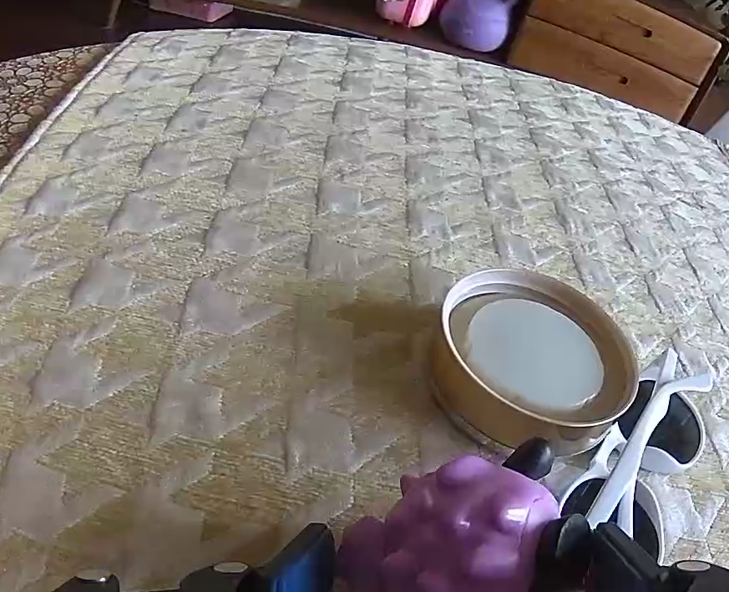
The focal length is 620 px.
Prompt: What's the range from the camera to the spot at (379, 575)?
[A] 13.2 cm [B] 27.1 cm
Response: A

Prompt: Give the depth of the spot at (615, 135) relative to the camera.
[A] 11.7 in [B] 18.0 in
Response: B

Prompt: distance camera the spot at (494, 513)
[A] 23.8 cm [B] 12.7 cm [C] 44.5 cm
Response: B

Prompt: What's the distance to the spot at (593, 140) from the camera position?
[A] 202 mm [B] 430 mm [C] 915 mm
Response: B

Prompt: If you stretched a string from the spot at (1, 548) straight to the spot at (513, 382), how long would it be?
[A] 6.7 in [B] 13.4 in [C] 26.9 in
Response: A

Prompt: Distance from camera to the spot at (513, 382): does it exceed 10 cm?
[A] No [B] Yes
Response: B

